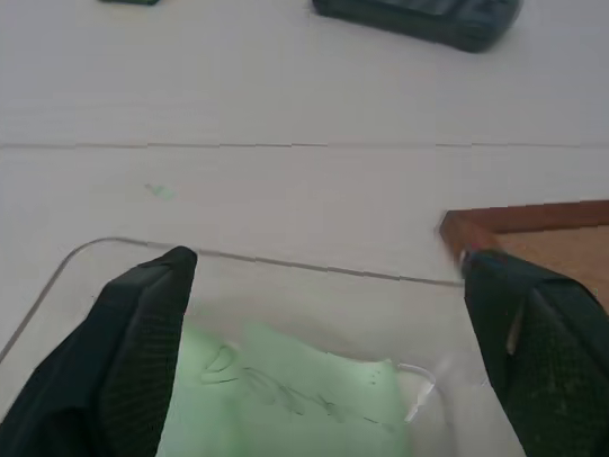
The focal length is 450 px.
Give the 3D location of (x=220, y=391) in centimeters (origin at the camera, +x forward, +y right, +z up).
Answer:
(15.9, -3.1, -5.9)

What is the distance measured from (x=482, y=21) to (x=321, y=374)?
1.232 feet

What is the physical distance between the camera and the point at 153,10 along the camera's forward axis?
48.0cm

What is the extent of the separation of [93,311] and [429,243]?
207 millimetres

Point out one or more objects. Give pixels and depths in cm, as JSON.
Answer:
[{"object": "pale green note", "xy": [293, 404], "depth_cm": 16.5}]

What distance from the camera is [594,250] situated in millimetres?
246

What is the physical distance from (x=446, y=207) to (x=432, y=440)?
14.5 cm

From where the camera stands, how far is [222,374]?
16.4 cm

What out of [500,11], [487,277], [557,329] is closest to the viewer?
[557,329]

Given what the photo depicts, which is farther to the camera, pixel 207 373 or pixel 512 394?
pixel 207 373

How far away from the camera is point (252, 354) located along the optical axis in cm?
17.3

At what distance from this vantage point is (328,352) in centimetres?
18.9

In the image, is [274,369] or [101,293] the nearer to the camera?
[101,293]

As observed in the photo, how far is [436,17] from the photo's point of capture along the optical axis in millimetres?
431

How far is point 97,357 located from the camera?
0.197 feet

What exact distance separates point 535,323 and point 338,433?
11.2cm

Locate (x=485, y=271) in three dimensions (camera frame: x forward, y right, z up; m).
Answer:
(0.089, 0.036, -0.009)

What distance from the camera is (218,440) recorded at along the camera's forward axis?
5.86 inches
